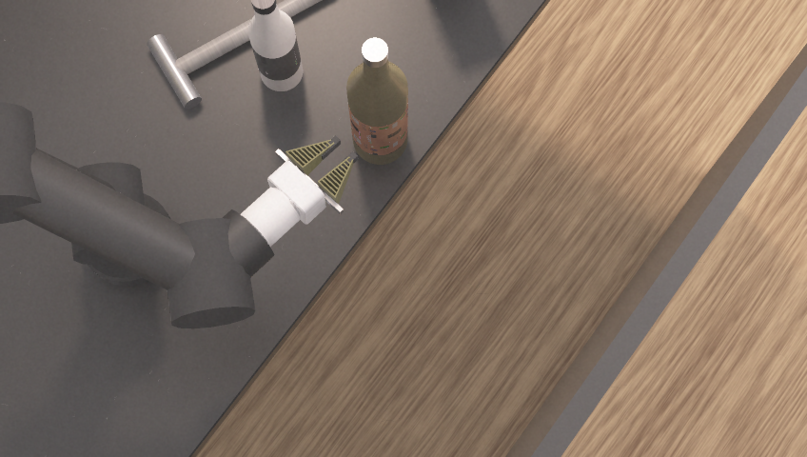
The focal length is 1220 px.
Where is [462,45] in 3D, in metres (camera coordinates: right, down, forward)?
(0.083, -0.258, 1.725)

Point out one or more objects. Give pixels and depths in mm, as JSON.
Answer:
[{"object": "hammer", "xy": [206, 53], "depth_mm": 1696}]

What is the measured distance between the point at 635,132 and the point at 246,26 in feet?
3.385

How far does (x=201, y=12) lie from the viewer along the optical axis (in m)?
1.739

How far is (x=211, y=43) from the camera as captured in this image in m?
1.700

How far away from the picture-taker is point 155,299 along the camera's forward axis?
1628mm

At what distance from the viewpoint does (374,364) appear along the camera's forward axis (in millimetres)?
2345

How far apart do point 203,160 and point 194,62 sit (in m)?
0.138

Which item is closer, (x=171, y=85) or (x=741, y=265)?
(x=171, y=85)

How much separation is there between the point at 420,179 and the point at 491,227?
0.564ft

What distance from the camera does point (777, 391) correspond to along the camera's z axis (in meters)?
2.330

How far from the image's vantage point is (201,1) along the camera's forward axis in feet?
5.721

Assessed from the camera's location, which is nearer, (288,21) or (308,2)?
(288,21)

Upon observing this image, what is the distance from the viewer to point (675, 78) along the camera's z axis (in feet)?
8.204

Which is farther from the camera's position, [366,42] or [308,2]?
[308,2]

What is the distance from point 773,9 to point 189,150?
1.410 metres

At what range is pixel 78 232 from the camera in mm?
1306

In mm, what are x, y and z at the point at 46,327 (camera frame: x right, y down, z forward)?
(-473, 130, 1619)
